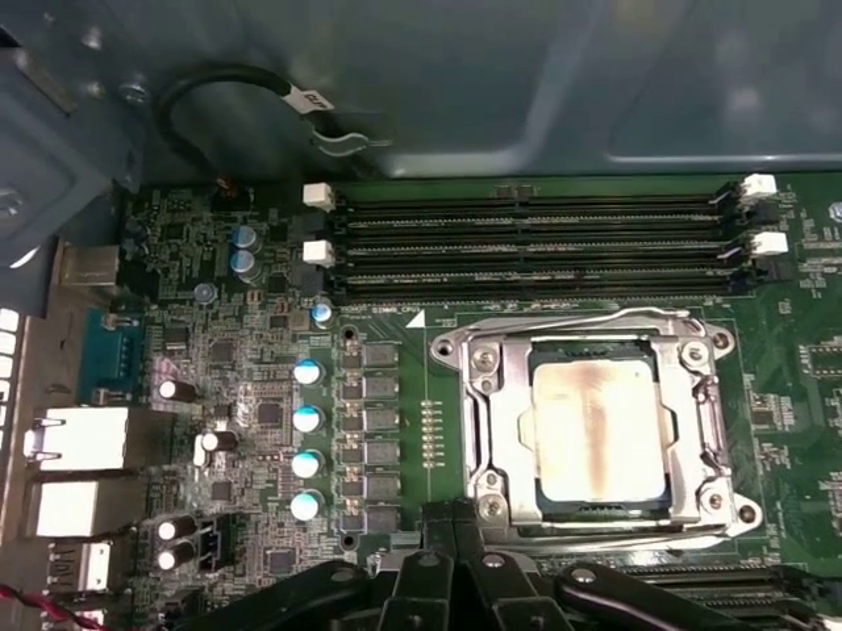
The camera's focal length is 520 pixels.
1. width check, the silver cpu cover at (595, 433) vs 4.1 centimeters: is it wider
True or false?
true
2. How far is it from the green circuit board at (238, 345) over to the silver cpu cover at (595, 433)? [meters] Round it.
0.12 meters
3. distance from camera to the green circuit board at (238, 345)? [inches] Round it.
7 inches
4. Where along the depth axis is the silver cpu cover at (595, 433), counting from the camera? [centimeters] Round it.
16 centimeters
